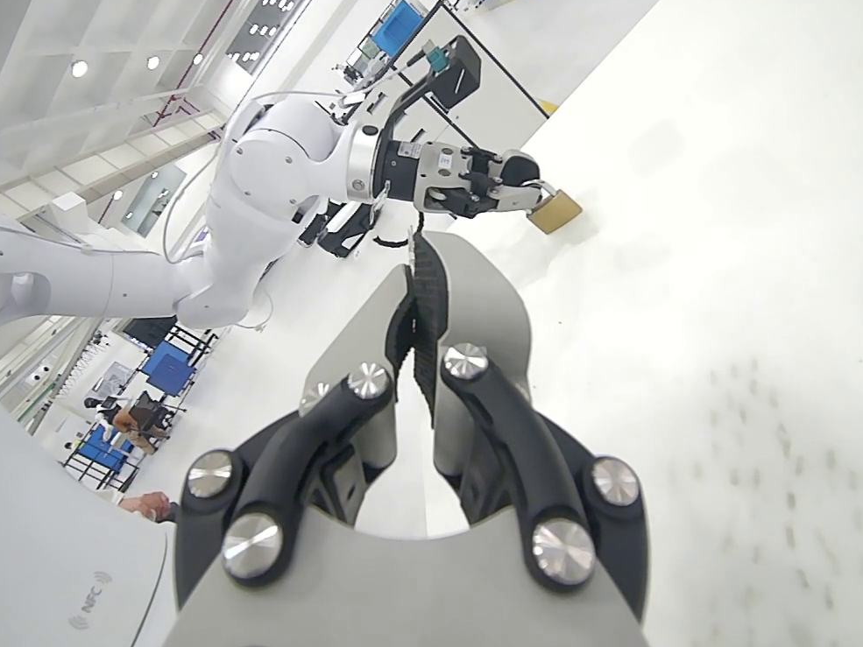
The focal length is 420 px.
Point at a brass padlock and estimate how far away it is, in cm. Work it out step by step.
Pixel: (558, 207)
Opposite edges: (536, 226), (563, 192)
Span in pixels = √((563 - 536)² + (226 - 192)²) = 43 px
Physical span ≈ 4.3 cm
Distance from the camera = focal length · physical span / span in pixels = 420 · 4.3 / 43 = 42.0 cm
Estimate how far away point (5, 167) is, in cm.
416.8
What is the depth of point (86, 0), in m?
3.81
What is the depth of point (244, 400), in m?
3.70
